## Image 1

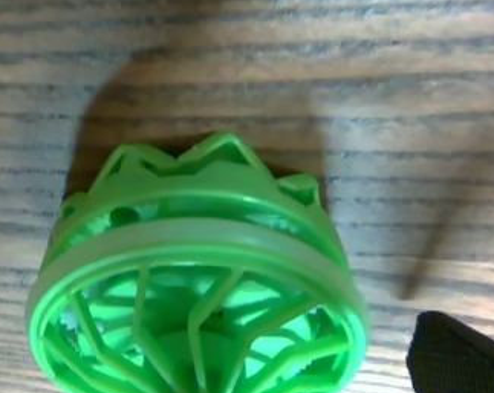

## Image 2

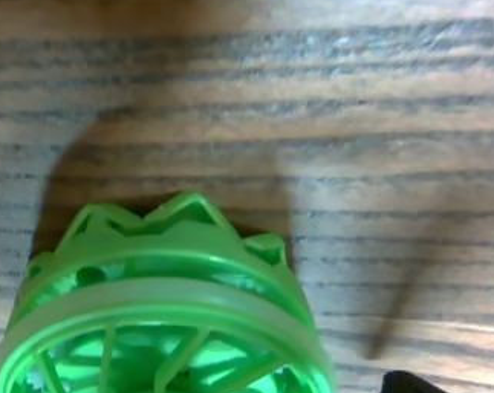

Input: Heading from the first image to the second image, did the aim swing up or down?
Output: up
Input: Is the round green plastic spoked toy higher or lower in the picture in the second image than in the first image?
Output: lower
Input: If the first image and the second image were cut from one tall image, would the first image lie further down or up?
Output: down
